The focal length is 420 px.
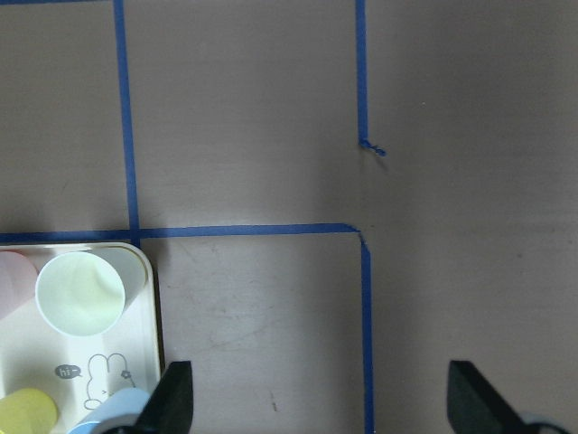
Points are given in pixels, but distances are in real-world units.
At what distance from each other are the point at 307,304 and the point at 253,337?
69 millimetres

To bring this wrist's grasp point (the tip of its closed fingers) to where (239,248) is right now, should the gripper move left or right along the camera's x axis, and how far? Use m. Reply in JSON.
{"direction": "left", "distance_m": 0.067}

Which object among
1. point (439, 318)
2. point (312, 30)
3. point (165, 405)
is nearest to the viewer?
point (165, 405)

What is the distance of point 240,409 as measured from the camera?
458mm

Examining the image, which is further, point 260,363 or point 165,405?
point 260,363

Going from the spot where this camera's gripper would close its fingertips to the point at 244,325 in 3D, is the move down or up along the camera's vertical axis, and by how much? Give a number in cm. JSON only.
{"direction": "down", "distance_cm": 5.7}

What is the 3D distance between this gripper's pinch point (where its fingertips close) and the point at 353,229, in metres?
0.285

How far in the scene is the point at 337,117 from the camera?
1.398ft

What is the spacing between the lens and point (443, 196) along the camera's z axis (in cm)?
43.2

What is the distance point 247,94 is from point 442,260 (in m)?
0.265

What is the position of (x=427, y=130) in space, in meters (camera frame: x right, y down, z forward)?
(0.139, -0.090, 0.426)

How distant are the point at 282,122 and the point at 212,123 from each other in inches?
2.80

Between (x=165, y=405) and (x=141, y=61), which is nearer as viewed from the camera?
(x=165, y=405)

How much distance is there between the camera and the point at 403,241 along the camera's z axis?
17.23 inches

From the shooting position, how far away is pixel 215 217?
438 mm

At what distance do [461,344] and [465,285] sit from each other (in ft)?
0.214

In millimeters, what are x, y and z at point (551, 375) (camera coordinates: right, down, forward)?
(281, 169, 450)

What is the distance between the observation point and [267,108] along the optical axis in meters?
0.426

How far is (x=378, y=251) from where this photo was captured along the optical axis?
1.440 ft

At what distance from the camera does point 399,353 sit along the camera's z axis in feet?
1.475

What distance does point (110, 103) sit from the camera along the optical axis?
1.402 ft

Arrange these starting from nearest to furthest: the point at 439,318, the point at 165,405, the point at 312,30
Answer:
1. the point at 165,405
2. the point at 312,30
3. the point at 439,318

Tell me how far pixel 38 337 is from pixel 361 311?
35.1 cm

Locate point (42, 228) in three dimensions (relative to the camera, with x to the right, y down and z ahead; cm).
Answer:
(-26.2, 1.0, 44.2)

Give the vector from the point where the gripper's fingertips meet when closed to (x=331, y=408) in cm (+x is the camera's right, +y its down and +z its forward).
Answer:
(3.2, 14.9, 29.6)

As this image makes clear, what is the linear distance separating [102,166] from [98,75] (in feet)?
0.302
